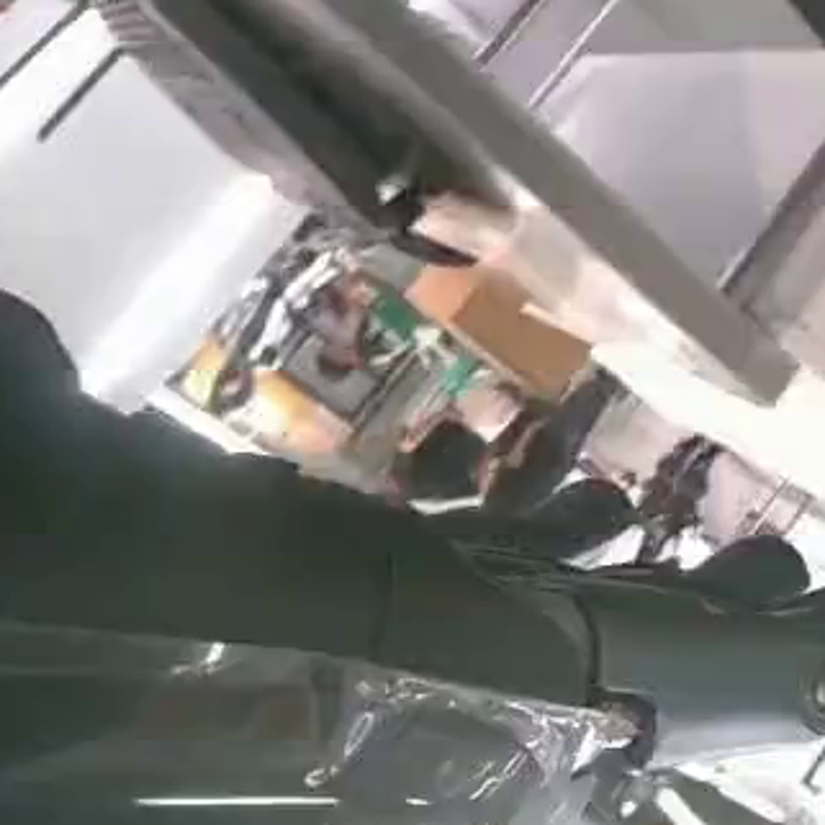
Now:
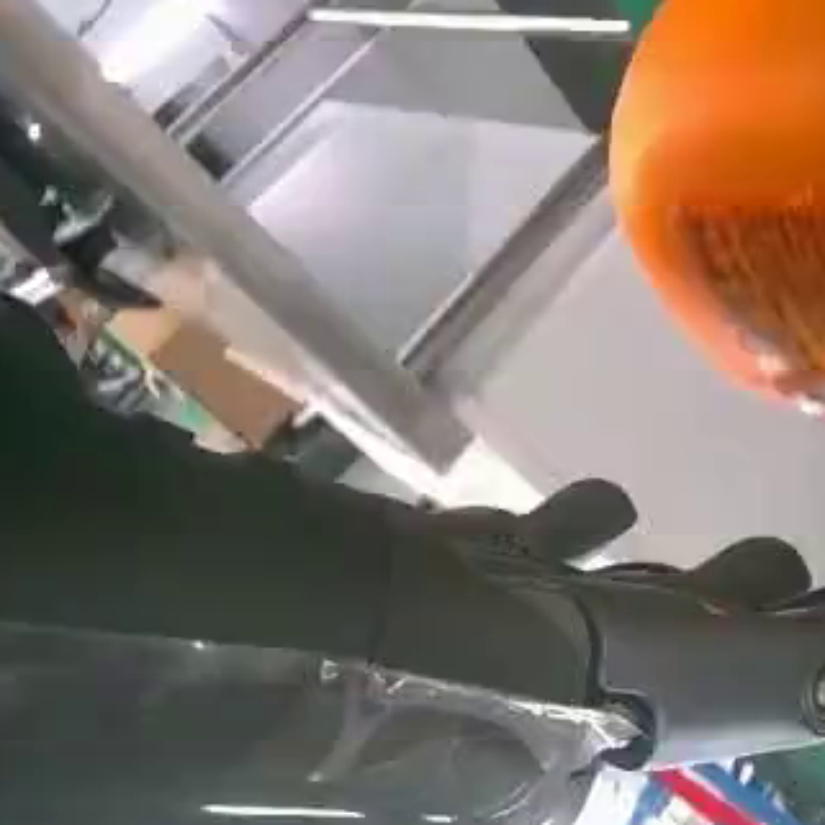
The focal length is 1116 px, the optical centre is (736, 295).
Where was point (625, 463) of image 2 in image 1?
out of view
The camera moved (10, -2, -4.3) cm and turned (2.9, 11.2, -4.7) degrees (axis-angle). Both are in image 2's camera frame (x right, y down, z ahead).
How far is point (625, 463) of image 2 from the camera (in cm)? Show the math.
Same point in image 1: out of view, so can't triangulate
Depth by eye: about 118.6 cm
